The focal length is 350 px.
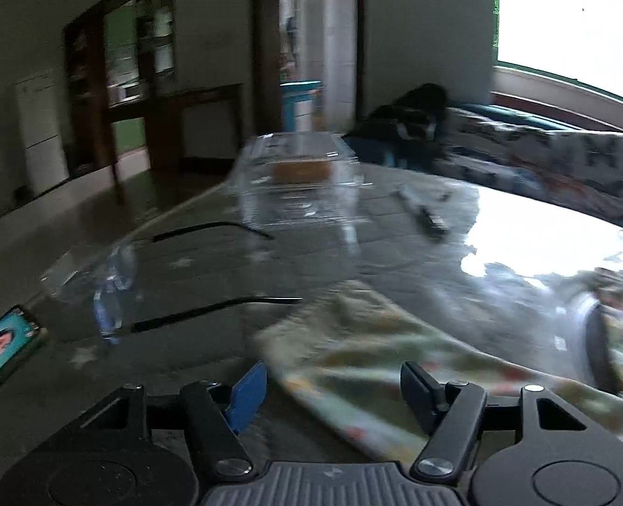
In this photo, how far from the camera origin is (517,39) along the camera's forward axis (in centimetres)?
189.2

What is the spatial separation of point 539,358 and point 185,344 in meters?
0.242

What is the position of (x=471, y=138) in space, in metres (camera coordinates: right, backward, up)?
(0.801, -1.575, 0.603)

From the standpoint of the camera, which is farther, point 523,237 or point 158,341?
point 523,237

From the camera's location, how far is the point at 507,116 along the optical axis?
61.02 inches

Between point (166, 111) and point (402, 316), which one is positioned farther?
point (166, 111)

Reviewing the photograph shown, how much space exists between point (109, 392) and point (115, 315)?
0.224 feet

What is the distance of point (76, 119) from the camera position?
3491 mm

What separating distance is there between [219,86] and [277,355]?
8.652 feet

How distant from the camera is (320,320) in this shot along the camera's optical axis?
0.756 feet

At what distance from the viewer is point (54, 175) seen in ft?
10.691

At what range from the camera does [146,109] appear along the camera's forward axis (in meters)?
2.177

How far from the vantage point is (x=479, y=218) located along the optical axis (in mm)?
389

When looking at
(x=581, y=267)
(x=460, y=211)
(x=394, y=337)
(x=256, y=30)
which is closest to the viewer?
(x=394, y=337)

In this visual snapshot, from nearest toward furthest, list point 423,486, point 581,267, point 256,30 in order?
point 423,486, point 581,267, point 256,30

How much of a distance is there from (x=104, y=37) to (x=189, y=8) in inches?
75.19

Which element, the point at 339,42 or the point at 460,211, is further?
the point at 339,42

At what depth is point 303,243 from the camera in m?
0.333

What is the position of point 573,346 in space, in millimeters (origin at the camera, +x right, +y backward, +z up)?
(196, -199, -66)

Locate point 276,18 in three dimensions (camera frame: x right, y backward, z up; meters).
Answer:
(-0.283, -2.114, 1.722)

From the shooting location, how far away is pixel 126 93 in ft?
12.084

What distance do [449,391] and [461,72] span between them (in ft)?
6.761

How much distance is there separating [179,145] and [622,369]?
3.143 meters
